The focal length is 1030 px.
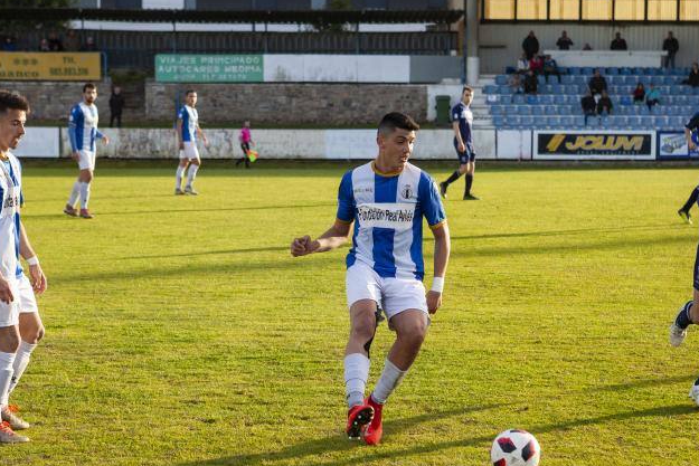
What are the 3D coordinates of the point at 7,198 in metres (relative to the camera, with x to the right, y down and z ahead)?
(-2.08, -0.21, 6.38)

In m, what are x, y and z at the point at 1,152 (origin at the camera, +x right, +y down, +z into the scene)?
(-2.09, -0.48, 6.31)

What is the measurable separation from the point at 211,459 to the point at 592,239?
11017mm

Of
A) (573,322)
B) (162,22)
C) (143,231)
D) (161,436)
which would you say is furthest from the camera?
(162,22)

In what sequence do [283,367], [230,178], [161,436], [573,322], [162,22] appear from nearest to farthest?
[161,436], [283,367], [573,322], [230,178], [162,22]

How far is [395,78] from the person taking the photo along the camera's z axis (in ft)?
144

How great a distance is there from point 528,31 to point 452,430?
43957 millimetres

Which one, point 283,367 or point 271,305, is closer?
point 283,367

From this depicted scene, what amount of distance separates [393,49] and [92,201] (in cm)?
2537

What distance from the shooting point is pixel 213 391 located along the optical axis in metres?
7.38

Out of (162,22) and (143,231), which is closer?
(143,231)

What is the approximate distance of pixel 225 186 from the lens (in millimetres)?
27131

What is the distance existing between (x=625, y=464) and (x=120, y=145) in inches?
1355

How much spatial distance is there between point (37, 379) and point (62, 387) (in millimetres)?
331

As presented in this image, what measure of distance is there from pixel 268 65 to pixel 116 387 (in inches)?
1478

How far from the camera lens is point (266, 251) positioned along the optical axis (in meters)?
14.6

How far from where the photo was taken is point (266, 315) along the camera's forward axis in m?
10.2

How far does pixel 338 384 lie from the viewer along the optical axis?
7.57 m

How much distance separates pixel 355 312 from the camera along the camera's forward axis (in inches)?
253

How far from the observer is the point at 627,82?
145ft

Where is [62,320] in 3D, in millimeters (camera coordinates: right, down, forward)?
(-2743, 834, 9956)

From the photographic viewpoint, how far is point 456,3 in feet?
171
